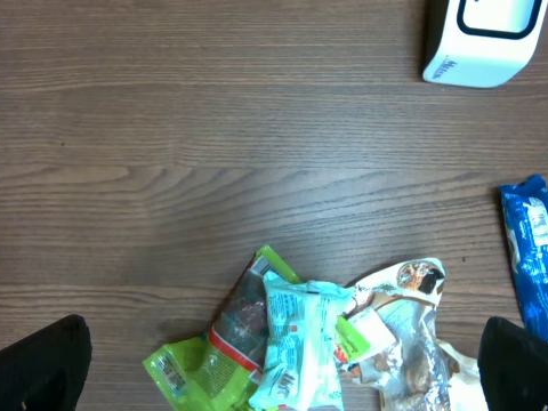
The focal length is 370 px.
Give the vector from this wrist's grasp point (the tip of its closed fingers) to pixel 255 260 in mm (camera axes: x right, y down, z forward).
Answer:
(-20, 23, 286)

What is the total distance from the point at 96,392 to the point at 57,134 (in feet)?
0.890

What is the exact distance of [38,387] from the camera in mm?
77

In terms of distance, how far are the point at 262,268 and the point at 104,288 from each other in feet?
0.543

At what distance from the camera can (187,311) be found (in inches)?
15.11

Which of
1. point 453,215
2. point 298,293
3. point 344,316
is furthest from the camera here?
point 453,215

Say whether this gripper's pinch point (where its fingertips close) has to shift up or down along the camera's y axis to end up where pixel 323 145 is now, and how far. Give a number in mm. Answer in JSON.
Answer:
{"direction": "up", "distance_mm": 98}

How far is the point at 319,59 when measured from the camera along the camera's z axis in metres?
0.400

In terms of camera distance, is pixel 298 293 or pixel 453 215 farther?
pixel 453 215

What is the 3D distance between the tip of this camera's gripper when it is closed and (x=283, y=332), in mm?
240

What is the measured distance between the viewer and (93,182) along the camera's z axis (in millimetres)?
392

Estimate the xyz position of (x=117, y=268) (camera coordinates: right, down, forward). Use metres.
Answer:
(-0.163, 0.066, 0.386)

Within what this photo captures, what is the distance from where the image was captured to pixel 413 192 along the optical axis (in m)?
0.392

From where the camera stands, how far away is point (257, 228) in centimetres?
38.9

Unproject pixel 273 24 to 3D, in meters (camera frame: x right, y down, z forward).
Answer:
(0.000, -0.197, 0.402)

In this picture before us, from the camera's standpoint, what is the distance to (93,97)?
1.303ft

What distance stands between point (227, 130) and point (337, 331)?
23.1cm

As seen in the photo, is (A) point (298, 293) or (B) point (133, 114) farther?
(B) point (133, 114)

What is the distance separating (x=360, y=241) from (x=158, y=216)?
213 millimetres

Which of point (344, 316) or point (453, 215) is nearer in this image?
point (344, 316)

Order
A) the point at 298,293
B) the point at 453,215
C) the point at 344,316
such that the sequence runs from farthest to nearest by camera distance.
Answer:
the point at 453,215 > the point at 344,316 > the point at 298,293

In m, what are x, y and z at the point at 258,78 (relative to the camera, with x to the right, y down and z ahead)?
(-0.016, -0.137, 0.399)

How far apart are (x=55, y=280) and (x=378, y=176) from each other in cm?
35.5

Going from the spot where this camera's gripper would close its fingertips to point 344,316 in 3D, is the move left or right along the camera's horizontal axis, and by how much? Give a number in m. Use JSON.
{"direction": "right", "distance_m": 0.069}

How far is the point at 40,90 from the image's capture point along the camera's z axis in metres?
0.397

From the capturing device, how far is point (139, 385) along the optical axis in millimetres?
379

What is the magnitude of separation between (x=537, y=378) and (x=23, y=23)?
1.694 feet
